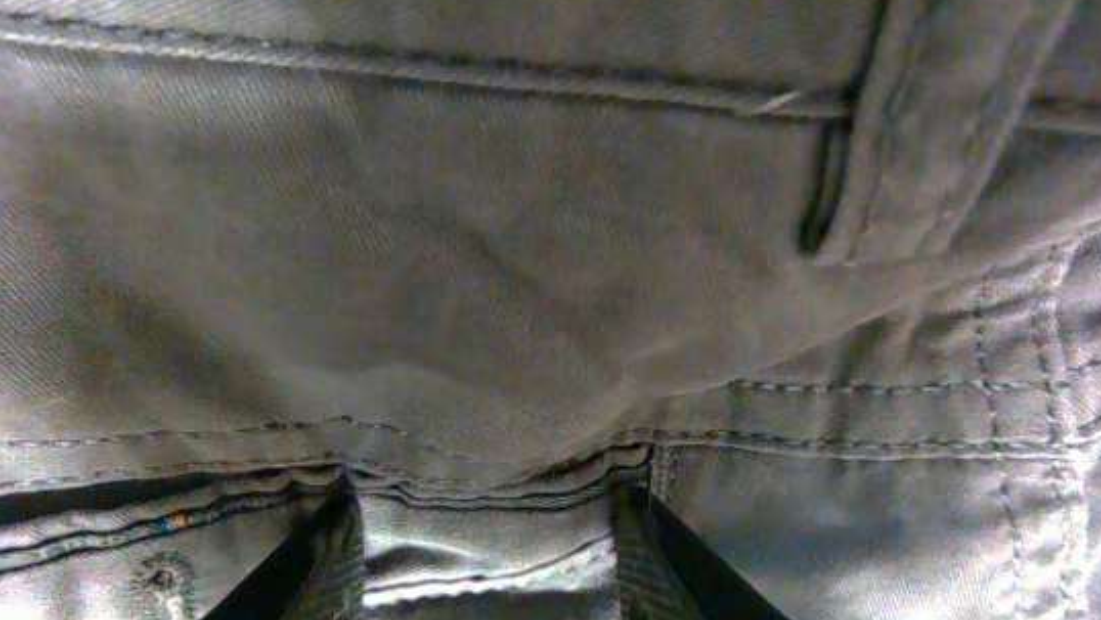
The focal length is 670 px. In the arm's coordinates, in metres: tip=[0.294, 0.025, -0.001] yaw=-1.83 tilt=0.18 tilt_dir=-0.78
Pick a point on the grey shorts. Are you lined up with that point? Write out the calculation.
Grey shorts: pixel (490, 246)
Going straight down, the gripper lands at: (480, 536)
Gap right in the picture ≈ 0.001 m
Gap up in the picture ≈ 0.045 m
Picture right, in the arm's axes = (cos(yaw), sin(yaw)) = (cos(-1.83), sin(-1.83)) = (-0.256, -0.967)
Picture up, in the arm's axes = (-sin(yaw), cos(yaw)) = (0.967, -0.256)
Move = gap right × picture right + gap up × picture up = 0.001 × (-0.256, -0.967) + 0.045 × (0.967, -0.256) = (0.043, -0.012) m
New position = tip + move = (0.294, 0.025) + (0.043, -0.012) = (0.337, 0.013) m
Distance to move = √(0.043² + (-0.012)²) = 0.045 m
Lined up (within 0.02 m)? 0.045 ≥ 0.02, so no
